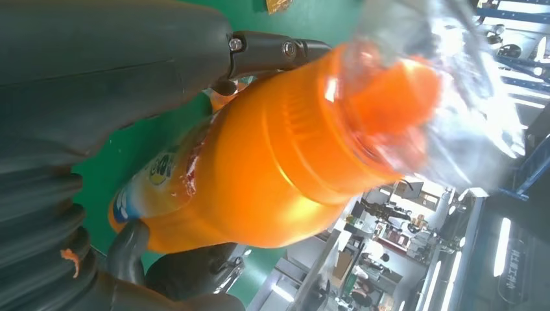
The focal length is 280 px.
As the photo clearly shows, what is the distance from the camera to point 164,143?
1.030 ft

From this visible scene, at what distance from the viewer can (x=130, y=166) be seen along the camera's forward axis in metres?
0.29

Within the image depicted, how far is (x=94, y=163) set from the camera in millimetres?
251
